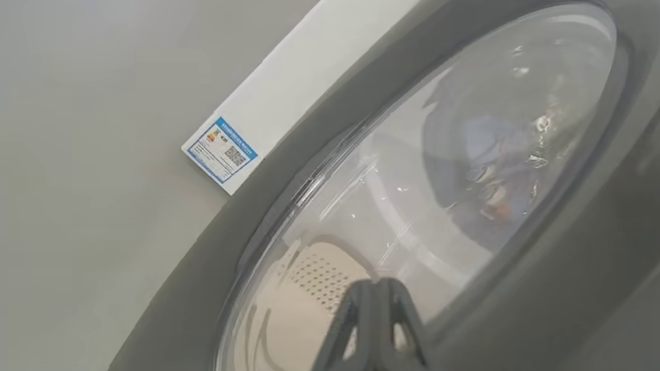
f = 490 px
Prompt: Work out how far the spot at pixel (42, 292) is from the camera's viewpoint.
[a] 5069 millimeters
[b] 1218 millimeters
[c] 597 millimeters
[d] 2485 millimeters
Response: c

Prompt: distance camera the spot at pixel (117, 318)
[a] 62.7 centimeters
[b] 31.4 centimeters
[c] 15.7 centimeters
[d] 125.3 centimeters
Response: a

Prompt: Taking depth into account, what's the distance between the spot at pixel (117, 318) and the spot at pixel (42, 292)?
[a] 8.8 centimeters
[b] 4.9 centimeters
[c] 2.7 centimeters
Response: a

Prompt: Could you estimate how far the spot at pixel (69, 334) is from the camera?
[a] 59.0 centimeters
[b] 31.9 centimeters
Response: a

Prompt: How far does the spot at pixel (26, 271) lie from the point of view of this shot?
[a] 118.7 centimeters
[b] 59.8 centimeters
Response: b

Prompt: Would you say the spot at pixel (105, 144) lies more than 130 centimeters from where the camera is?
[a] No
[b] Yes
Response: a

